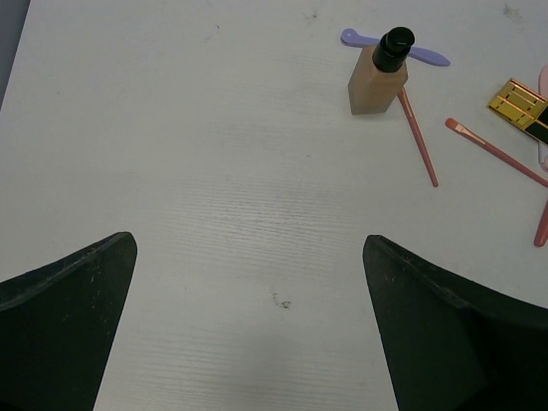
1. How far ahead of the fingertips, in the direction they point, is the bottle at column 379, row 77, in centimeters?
17.2 cm
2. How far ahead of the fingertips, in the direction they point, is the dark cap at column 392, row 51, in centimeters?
16.6 cm
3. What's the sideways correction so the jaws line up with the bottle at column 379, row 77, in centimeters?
Right 9.2 cm
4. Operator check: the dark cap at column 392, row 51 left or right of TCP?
Right
